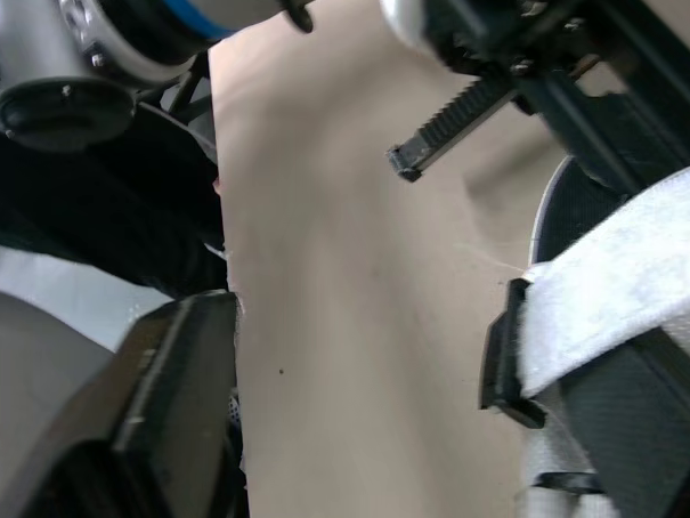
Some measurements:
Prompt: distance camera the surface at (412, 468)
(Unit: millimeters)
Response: 170 millimeters

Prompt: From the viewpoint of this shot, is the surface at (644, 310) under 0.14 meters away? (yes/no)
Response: yes

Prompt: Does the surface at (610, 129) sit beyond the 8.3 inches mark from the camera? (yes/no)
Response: no

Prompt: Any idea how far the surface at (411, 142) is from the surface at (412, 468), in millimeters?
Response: 121 millimeters

